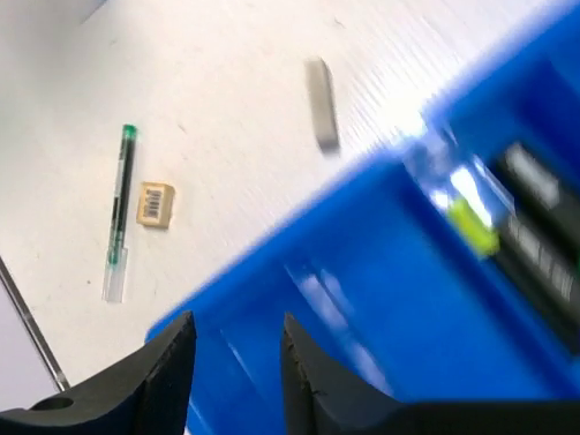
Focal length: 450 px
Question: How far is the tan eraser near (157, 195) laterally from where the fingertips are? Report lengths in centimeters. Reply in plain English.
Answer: Maybe 6.9cm left.

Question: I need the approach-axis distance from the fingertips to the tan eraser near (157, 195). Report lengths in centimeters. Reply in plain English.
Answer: Something like 17.7cm.

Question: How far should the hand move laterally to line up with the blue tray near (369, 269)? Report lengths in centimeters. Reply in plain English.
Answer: Close to 7.9cm right.

